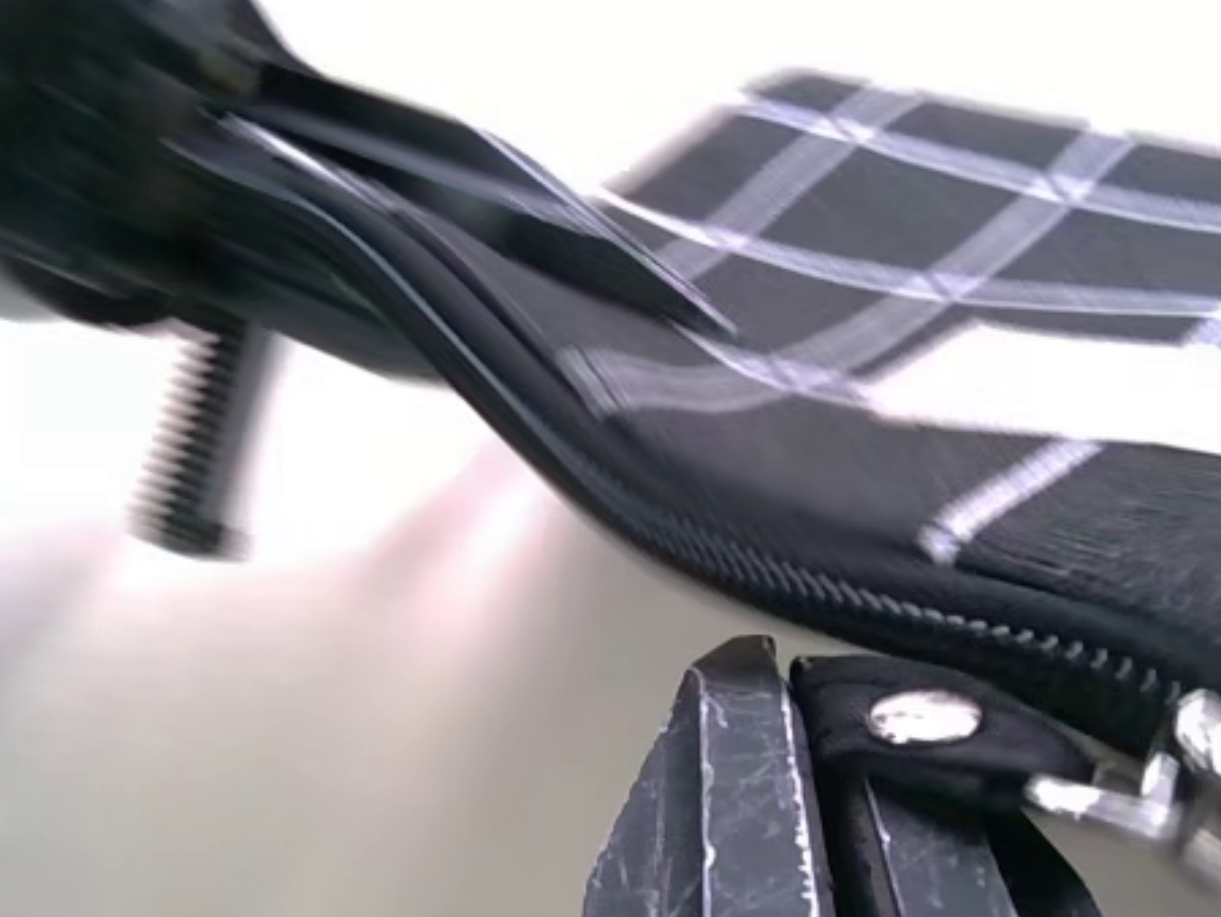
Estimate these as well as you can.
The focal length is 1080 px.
Question: How long does the black zipper pull strap measure from end to end? A rough figure will do.
Answer: 0.02 m

Question: What's the z-distance of the black zipper pull strap from the camera?
1. 0.04 m
2. 0.07 m
3. 0.03 m
Answer: 2

